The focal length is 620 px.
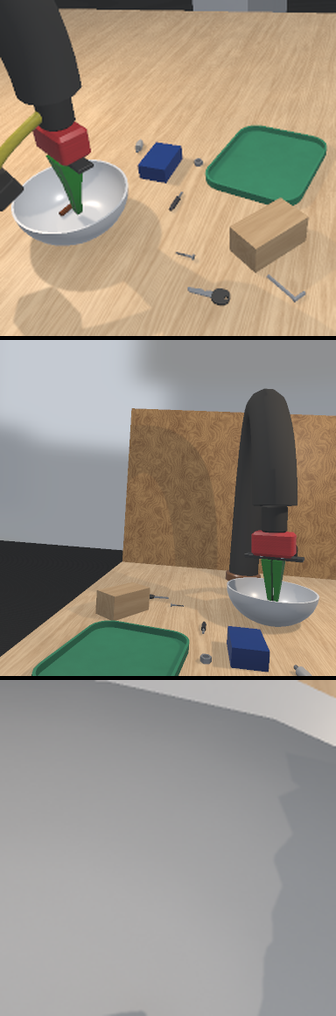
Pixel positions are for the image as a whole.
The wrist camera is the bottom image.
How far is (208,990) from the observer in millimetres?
114

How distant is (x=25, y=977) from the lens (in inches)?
4.17

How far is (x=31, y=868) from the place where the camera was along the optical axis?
3.86 inches

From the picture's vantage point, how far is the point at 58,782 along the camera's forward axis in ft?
0.265

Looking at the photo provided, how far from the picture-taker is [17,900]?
10.0 centimetres

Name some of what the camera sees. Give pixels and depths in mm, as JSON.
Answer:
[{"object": "bowl", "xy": [4, 939], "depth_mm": 103}]

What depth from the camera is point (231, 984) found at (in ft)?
0.366

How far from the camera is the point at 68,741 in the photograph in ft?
0.232
